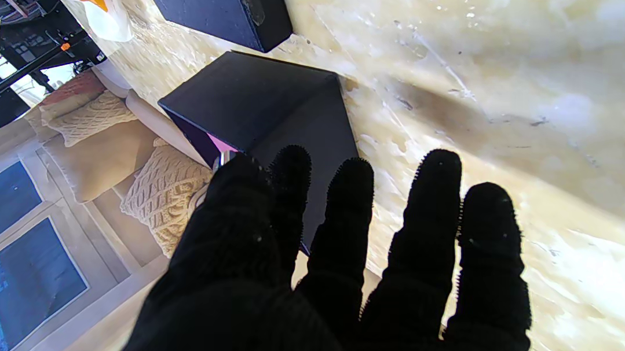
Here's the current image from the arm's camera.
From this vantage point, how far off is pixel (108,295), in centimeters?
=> 49.6 cm.
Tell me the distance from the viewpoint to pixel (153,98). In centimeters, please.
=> 72.6 cm.
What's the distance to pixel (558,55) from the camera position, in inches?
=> 4.2 in.
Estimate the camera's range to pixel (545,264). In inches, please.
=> 7.3 in.
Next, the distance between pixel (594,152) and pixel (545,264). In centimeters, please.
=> 9.3 cm.
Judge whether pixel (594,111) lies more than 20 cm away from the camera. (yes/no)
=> No.
